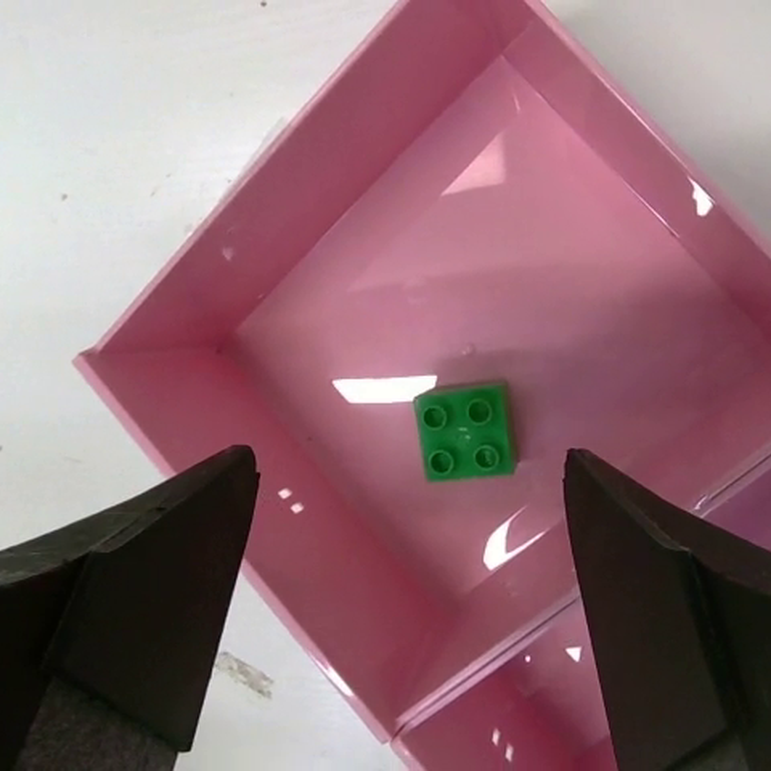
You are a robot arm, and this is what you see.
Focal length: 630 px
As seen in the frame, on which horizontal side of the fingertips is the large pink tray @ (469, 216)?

right

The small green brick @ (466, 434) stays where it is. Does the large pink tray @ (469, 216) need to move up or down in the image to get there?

down

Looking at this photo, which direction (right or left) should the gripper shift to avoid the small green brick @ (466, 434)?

left

